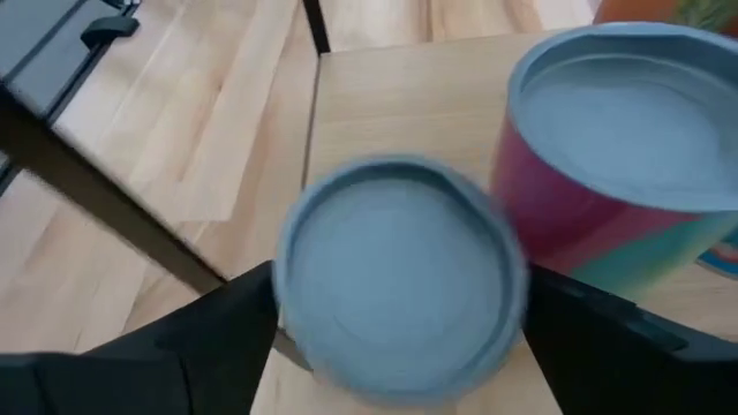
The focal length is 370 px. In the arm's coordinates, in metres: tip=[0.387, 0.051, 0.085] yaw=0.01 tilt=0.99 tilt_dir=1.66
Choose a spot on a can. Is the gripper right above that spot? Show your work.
Can: pixel (400, 271)
Spot straight below the gripper: (402, 273)
Offset right in the picture ≈ 0.000 m
Offset up in the picture ≈ -0.008 m
Picture right, in the arm's axes = (cos(yaw), sin(yaw)) = (cos(0.01), sin(0.01)) = (1.000, 0.010)
Picture up, in the arm's axes = (-sin(yaw), cos(yaw)) = (-0.010, 1.000)
Move = offset right × picture right + offset up × picture up = 0.000 × (1.000, 0.010) + (-0.008) × (-0.010, 1.000) = (0.000, -0.008) m
New position = tip + move = (0.387, 0.051) + (0.000, -0.008) = (0.387, 0.043) m
Length of the move = √(0.000² + (-0.008)²) = 0.008 m
Lined up (within 0.02 m)? 0.008 < 0.02, so yes
